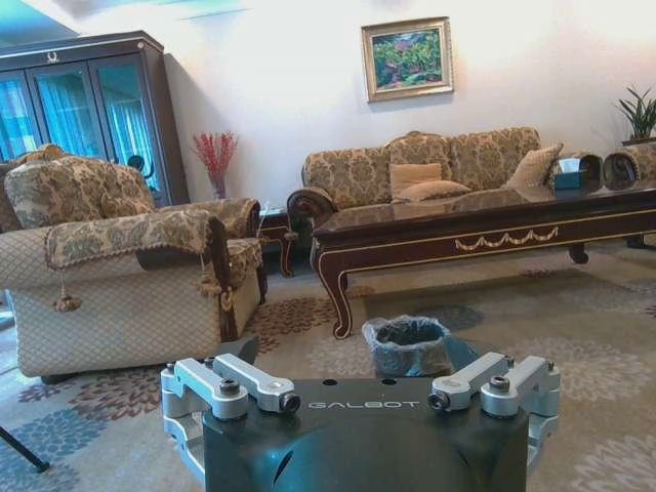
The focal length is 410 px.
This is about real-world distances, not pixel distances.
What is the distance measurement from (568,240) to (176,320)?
1685mm

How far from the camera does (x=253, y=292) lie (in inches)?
90.76

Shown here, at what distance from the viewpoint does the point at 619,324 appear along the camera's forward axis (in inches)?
63.41

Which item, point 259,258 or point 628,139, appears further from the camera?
point 628,139

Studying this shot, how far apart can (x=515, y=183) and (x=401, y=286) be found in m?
1.473

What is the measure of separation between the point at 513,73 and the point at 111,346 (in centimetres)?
383.4

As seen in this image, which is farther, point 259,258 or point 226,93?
point 226,93

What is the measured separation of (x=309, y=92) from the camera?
12.137 feet

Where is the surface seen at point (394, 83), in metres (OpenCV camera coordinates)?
(0.581, -1.534, 3.680)

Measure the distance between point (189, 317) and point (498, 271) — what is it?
1.917m

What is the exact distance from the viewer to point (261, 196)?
380.0cm

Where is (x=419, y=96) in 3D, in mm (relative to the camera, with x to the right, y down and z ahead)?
(820, -1421, 3704)

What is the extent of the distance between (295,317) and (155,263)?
91.5cm

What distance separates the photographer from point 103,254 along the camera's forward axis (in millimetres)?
1468

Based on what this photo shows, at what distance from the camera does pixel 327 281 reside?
180.6 cm

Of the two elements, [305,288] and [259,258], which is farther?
[305,288]

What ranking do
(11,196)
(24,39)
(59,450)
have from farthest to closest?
(24,39)
(11,196)
(59,450)

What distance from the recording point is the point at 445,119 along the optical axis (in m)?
3.738

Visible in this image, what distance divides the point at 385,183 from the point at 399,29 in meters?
1.410

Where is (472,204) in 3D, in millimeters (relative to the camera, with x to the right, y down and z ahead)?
(685, -227, 1954)

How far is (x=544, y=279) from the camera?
7.566 ft

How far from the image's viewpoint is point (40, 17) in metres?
3.248

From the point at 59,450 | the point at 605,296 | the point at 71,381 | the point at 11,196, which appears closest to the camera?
the point at 59,450
